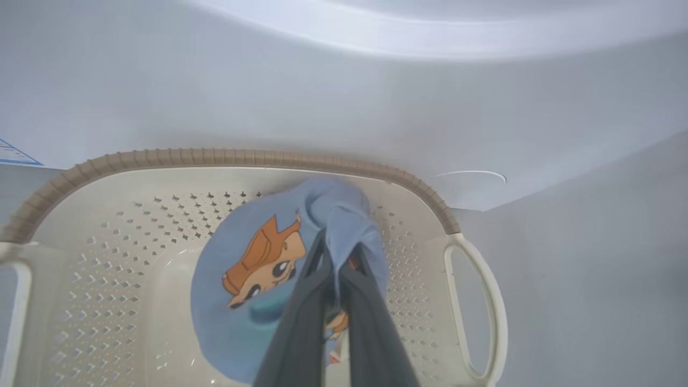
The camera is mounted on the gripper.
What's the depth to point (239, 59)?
Approx. 0.115 m.
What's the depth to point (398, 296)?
Approx. 0.237 m.
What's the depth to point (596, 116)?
Approx. 0.170 m.
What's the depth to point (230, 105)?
Approx. 0.142 m.
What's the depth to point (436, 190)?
Approx. 0.288 m.
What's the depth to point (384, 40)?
Approx. 0.122 m.
